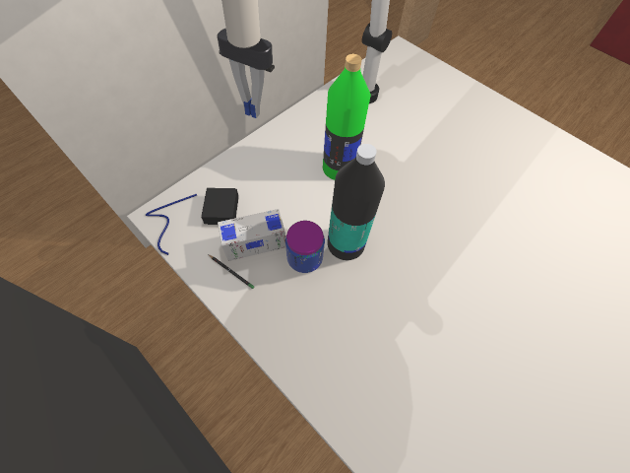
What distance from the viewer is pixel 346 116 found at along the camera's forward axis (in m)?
0.733

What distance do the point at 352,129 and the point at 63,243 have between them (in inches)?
54.62

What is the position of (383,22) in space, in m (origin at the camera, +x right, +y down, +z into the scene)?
(0.163, -0.510, 0.852)

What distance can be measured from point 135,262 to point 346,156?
1.079m

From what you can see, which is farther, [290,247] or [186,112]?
[186,112]

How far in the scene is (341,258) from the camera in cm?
80.8

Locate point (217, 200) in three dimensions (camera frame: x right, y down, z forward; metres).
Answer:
(-0.229, -0.084, 0.839)

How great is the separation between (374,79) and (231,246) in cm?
62.5

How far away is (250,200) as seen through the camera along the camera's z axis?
0.882m

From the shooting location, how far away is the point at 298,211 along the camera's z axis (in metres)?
0.871

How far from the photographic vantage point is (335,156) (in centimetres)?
84.2

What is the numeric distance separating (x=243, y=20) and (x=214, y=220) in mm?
449

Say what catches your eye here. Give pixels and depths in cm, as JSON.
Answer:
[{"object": "jar", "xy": [304, 246], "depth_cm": 71.1}, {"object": "bottle", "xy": [345, 116], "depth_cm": 73.3}, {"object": "box", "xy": [252, 235], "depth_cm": 75.0}]

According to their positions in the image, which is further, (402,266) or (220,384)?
(220,384)

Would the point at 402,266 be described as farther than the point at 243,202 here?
No

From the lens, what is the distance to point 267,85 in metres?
1.412

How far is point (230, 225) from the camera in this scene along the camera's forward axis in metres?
0.760

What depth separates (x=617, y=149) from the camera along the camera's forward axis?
1.860 metres
